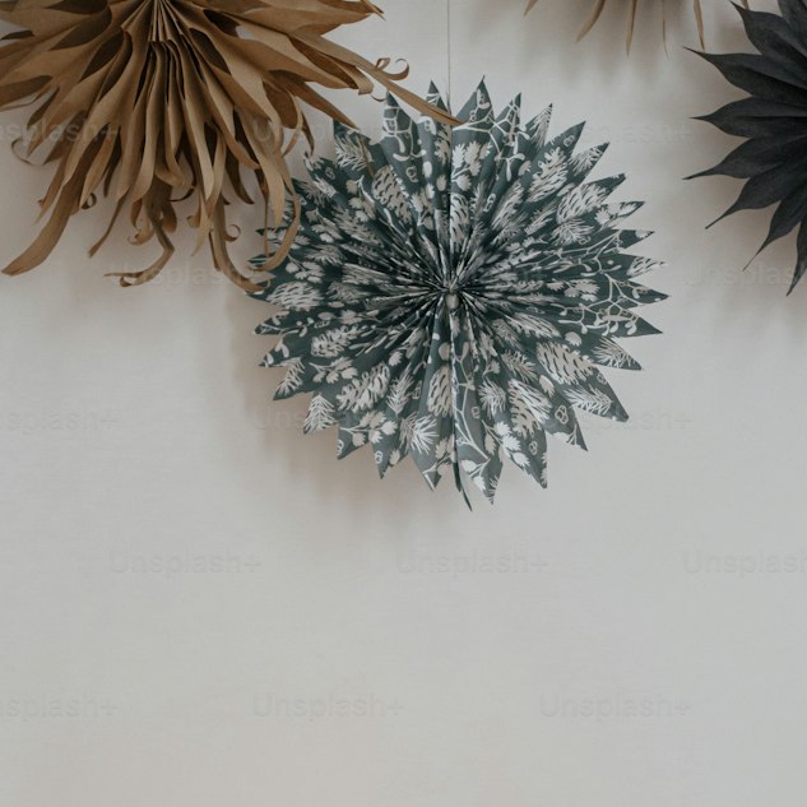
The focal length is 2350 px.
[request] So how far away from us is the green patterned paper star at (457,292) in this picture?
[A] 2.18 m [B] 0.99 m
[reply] [A]
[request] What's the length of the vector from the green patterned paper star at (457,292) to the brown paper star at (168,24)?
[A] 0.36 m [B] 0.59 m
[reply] [A]
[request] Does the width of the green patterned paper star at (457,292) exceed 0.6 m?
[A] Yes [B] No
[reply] [B]
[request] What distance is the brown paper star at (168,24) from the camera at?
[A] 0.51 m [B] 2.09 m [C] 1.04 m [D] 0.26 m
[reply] [B]
